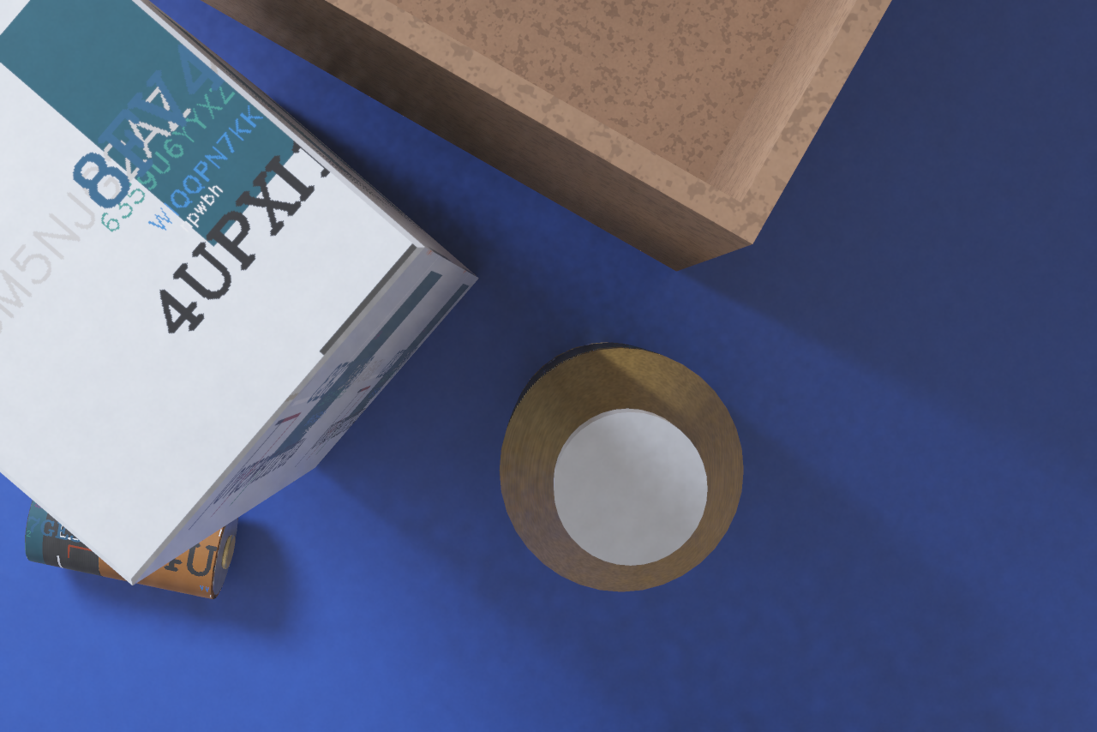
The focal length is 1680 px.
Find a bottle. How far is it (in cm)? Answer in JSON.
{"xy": [620, 467], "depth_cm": 32.8}
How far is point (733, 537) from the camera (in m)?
0.460
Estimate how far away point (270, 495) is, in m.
0.380
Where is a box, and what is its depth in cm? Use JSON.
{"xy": [182, 282], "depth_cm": 25.5}
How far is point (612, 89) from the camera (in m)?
0.454
